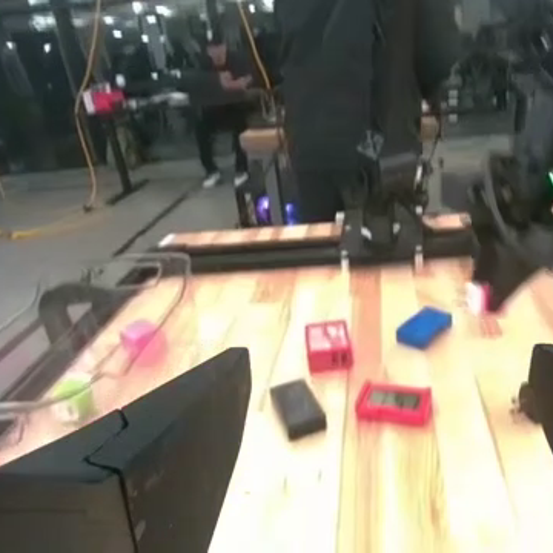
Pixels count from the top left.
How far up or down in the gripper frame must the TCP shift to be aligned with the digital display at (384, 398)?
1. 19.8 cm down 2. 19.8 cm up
1
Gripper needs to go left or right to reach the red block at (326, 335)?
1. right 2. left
2
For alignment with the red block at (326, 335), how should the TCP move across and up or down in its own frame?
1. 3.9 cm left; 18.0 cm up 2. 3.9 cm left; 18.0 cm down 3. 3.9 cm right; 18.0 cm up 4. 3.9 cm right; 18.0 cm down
2
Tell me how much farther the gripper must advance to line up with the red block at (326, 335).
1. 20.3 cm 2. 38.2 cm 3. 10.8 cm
2
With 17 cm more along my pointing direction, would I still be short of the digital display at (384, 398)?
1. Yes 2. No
1
